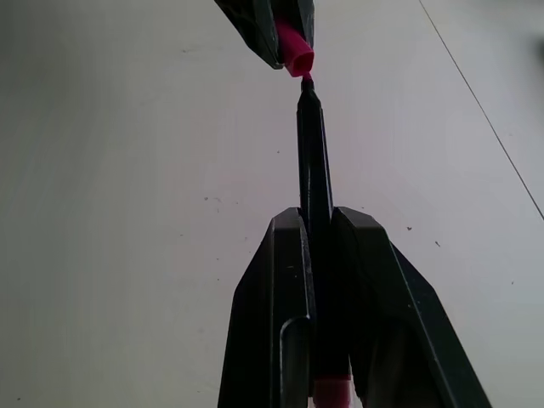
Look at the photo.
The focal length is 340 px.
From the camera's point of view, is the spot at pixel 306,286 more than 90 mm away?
No.

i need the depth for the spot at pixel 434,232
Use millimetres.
217

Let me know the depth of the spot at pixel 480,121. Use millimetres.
278

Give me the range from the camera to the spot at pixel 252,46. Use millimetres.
121

